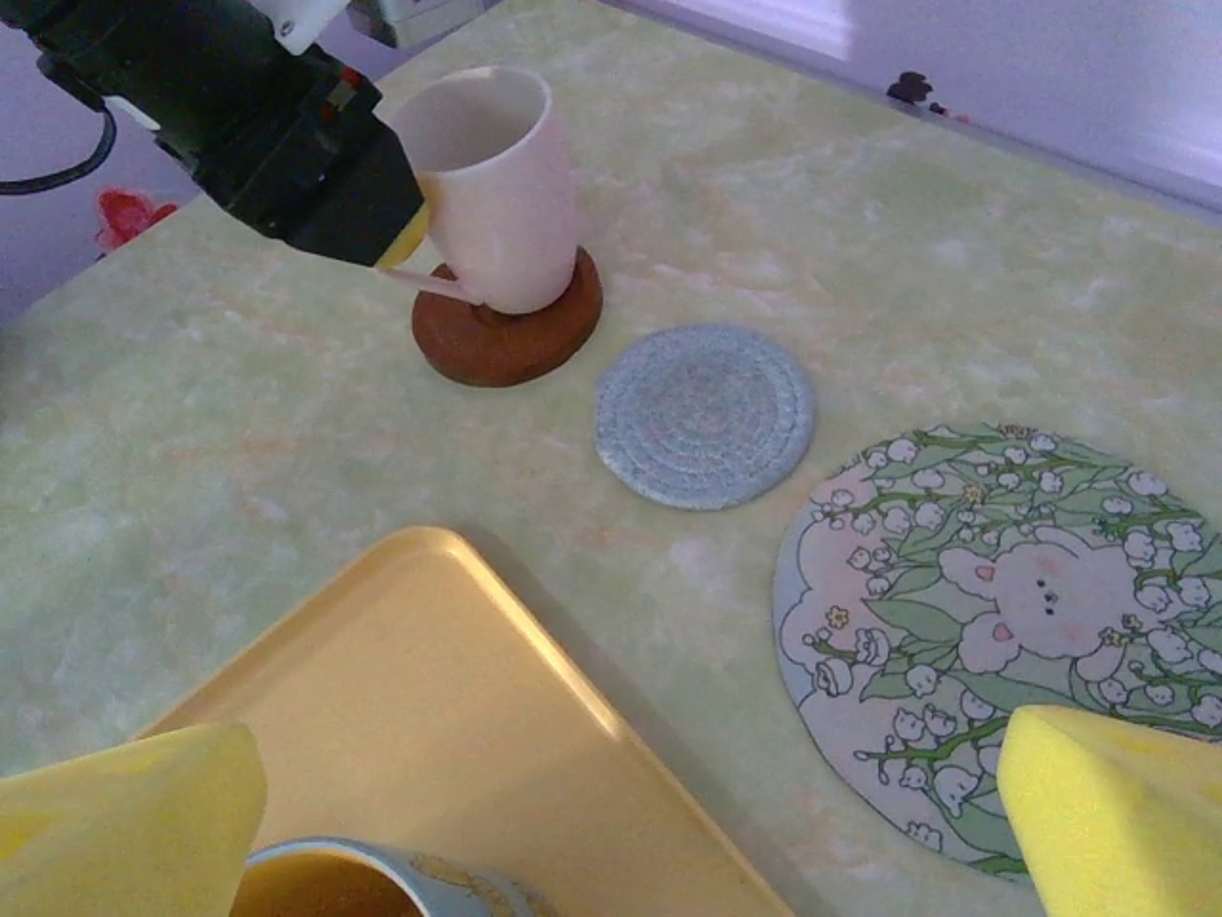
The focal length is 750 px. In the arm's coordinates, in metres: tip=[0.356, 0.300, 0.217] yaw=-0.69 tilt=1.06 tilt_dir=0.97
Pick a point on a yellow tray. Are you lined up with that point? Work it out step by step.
Yellow tray: pixel (417, 715)
Spot straight below the gripper: (728, 895)
Error right in the picture: about -0.121 m
Error up in the picture: about 0.068 m
Picture right, in the arm's axes = (cos(yaw), sin(yaw)) = (cos(-0.69), sin(-0.69)) = (0.771, -0.637)
Picture up, in the arm's axes = (-sin(yaw), cos(yaw)) = (0.637, 0.771)
Move = error right * picture right + error up * picture up = -0.121 * (0.771, -0.637) + 0.068 * (0.637, 0.771) = (-0.050, 0.130) m
Goal = tip + move = (0.356, 0.300) + (-0.050, 0.130) = (0.306, 0.430) m
Distance to move = sqrt((-0.050)^2 + 0.130^2) = 0.139 m
Lined up (within 0.02 m)? 0.139 >= 0.02, so no
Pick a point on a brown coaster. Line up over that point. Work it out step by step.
Brown coaster: pixel (485, 348)
Spot straight below the gripper: (728, 895)
Error right in the picture: about -0.102 m
Error up in the picture: about 0.256 m
Picture right, in the arm's axes = (cos(yaw), sin(yaw)) = (cos(-0.69), sin(-0.69)) = (0.771, -0.637)
Picture up, in the arm's axes = (-sin(yaw), cos(yaw)) = (0.637, 0.771)
Move = error right * picture right + error up * picture up = -0.102 * (0.771, -0.637) + 0.256 * (0.637, 0.771) = (0.084, 0.262) m
Goal = tip + move = (0.356, 0.300) + (0.084, 0.262) = (0.440, 0.562) m
Distance to move = sqrt(0.084^2 + 0.262^2) = 0.275 m
Lined up already (within 0.02 m)? 0.275 >= 0.02, so no
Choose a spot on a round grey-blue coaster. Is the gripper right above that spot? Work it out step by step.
Round grey-blue coaster: pixel (707, 405)
Spot straight below the gripper: (728, 895)
Error right in the picture: about 0.010 m (measured parallel to the ground, though from here the point appears left of the landing spot)
Error up in the picture: about 0.204 m
Picture right, in the arm's axes = (cos(yaw), sin(yaw)) = (cos(-0.69), sin(-0.69)) = (0.771, -0.637)
Picture up, in the arm's axes = (-sin(yaw), cos(yaw)) = (0.637, 0.771)
Move = error right * picture right + error up * picture up = 0.010 * (0.771, -0.637) + 0.204 * (0.637, 0.771) = (0.138, 0.151) m
Goal = tip + move = (0.356, 0.300) + (0.138, 0.151) = (0.494, 0.451) m
Distance to move = sqrt(0.138^2 + 0.151^2) = 0.205 m
Lined up (within 0.02 m)? 0.205 >= 0.02, so no
